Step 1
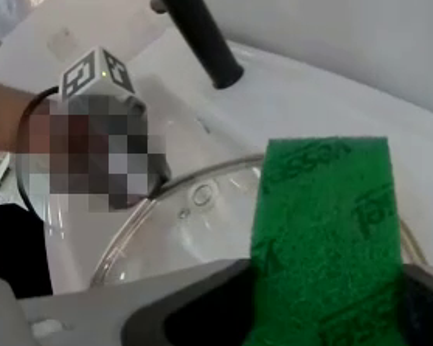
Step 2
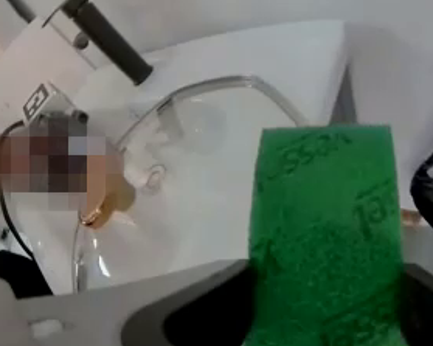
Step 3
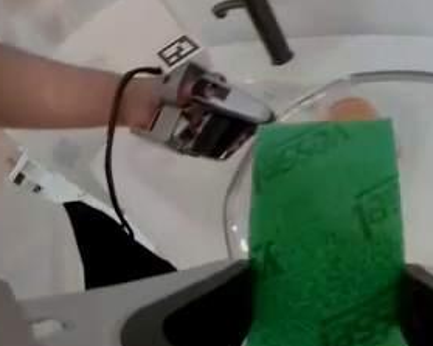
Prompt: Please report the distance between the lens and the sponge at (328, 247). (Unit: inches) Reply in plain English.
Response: That's 3.3 inches.

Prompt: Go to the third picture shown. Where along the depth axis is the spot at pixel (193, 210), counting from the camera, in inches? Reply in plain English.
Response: Estimated at 12.4 inches.

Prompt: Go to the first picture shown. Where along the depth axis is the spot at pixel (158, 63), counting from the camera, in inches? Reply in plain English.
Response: I'd estimate 18.9 inches.

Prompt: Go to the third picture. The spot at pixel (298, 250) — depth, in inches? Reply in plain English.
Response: I'd say 3.5 inches.

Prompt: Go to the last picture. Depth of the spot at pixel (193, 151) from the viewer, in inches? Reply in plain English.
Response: 13.2 inches or so.

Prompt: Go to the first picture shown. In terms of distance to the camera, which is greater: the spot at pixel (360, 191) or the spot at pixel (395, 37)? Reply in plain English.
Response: It would be the spot at pixel (395, 37).

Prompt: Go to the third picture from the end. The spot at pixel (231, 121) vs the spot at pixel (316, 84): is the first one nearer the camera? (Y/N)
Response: N

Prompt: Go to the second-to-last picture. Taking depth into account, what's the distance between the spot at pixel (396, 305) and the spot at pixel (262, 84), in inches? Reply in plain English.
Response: About 8.1 inches apart.

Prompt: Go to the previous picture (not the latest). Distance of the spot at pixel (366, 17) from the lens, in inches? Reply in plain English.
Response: 7.0 inches from the camera.

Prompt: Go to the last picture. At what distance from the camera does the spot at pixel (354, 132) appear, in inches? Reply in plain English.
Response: Roughly 3.3 inches from the viewpoint.

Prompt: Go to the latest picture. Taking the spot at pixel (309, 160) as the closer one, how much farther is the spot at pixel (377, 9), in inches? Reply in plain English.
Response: Close to 5.5 inches.

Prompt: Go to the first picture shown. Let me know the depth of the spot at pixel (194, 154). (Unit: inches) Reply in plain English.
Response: Around 11.8 inches.

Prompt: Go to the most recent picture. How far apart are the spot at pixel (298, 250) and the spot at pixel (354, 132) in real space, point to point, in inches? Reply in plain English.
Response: Straight line: 2.1 inches.

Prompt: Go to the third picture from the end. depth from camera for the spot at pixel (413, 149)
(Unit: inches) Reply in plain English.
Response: I'd say 5.1 inches.

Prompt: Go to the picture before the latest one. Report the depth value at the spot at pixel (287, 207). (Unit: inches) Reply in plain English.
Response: It's roughly 4.2 inches from the lens.

